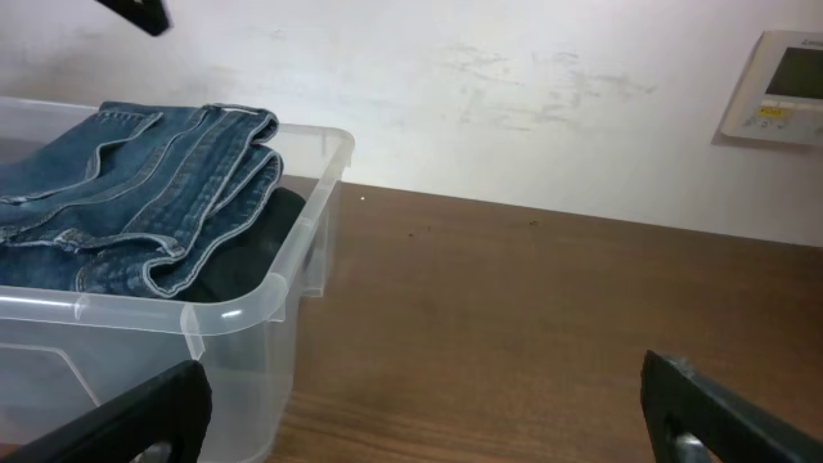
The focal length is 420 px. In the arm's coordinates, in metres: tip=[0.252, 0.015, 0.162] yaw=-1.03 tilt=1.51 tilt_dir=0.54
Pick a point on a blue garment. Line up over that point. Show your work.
Blue garment: at (121, 236)
Going straight down, the gripper lands: below the image
Gap right in the image ≈ -0.155 m
Gap up in the image ≈ 0.132 m
Image right, in the arm's axes = (cos(yaw), sin(yaw)) = (cos(-1.03), sin(-1.03)) = (0.515, -0.857)
Image up, in the arm's axes = (-sin(yaw), cos(yaw)) = (0.857, 0.515)
Move = gap right × image right + gap up × image up = -0.155 × (0.515, -0.857) + 0.132 × (0.857, 0.515) = (0.033, 0.201) m
Goal = tip + move = (0.252, 0.015) + (0.033, 0.201) = (0.285, 0.216) m
Length of the move = √(0.033² + 0.201²) = 0.204 m
Lined up before the move (within 0.02 m)? 0.204 ≥ 0.02, so no
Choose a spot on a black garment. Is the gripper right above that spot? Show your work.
Black garment: at (238, 264)
Going straight down, the gripper lands: below the image
Gap right in the image ≈ -0.100 m
Gap up in the image ≈ 0.152 m
Image right, in the arm's axes = (cos(yaw), sin(yaw)) = (cos(-1.03), sin(-1.03)) = (0.515, -0.857)
Image up, in the arm's axes = (-sin(yaw), cos(yaw)) = (0.857, 0.515)
Move = gap right × image right + gap up × image up = -0.100 × (0.515, -0.857) + 0.152 × (0.857, 0.515) = (0.079, 0.164) m
Goal = tip + move = (0.252, 0.015) + (0.079, 0.164) = (0.331, 0.179) m
Length of the move = √(0.079² + 0.164²) = 0.182 m
Lined up (within 0.02 m)? 0.182 ≥ 0.02, so no
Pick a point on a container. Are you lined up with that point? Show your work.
Container: at (86, 342)
Going straight down, the gripper lands: below the image
Gap right in the image ≈ -0.134 m
Gap up in the image ≈ 0.066 m
Image right, in the arm's axes = (cos(yaw), sin(yaw)) = (cos(-1.03), sin(-1.03)) = (0.515, -0.857)
Image up, in the arm's axes = (-sin(yaw), cos(yaw)) = (0.857, 0.515)
Move = gap right × image right + gap up × image up = -0.134 × (0.515, -0.857) + 0.066 × (0.857, 0.515) = (-0.012, 0.149) m
Goal = tip + move = (0.252, 0.015) + (-0.012, 0.149) = (0.240, 0.164) m
Length of the move = √((-0.012)² + 0.149²) = 0.149 m
Lined up (within 0.02 m)? 0.149 ≥ 0.02, so no
